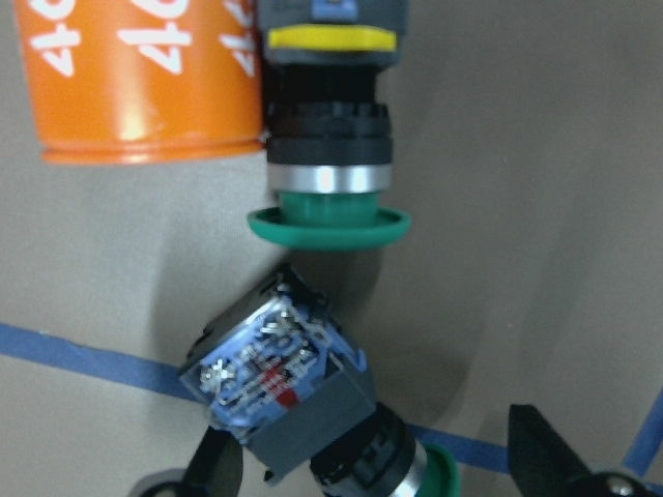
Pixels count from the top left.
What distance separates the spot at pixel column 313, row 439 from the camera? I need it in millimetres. About 122 mm.
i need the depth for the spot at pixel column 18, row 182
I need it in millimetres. About 128 mm.
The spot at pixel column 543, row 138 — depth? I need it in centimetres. About 13 cm.
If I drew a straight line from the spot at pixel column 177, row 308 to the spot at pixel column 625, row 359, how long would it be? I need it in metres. About 0.14 m.
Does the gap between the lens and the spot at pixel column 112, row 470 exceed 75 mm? Yes.
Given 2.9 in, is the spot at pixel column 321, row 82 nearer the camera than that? No.
